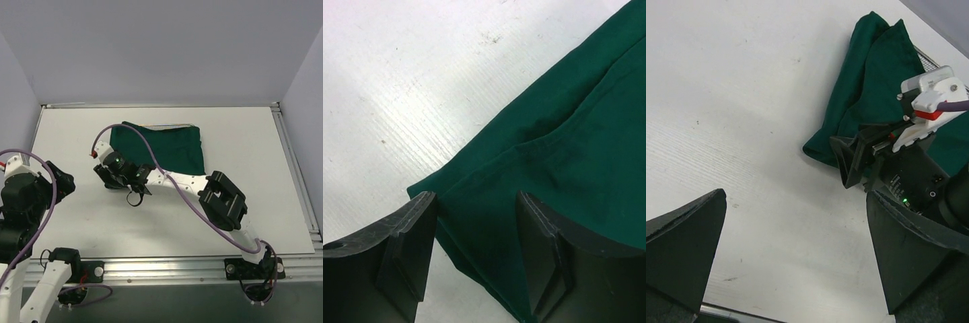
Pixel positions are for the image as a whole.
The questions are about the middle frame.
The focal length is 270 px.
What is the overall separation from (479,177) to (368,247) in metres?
0.109

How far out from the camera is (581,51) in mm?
204

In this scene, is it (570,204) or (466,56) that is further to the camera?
(466,56)

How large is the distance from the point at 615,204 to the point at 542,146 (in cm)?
8.0

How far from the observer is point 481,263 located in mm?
172

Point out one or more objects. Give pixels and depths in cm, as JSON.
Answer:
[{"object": "wrap", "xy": [585, 155], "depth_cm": 20.1}]

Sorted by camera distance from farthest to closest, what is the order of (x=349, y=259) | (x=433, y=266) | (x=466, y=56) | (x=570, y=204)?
1. (x=466, y=56)
2. (x=433, y=266)
3. (x=570, y=204)
4. (x=349, y=259)

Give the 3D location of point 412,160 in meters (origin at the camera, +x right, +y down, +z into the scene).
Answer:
(-0.064, 0.000, 0.233)

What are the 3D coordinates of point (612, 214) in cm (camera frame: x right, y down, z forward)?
(10.0, 4.1, 20.9)

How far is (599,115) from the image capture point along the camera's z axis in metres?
0.205

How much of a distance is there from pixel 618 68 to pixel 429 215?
0.179 m

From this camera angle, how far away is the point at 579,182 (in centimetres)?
19.9

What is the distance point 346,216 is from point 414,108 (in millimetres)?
110

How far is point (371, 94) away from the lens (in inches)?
9.25

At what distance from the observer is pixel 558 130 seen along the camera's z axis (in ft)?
0.627

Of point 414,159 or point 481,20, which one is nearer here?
point 414,159

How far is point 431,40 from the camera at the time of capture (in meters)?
0.250

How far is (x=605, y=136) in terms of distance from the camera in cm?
20.7
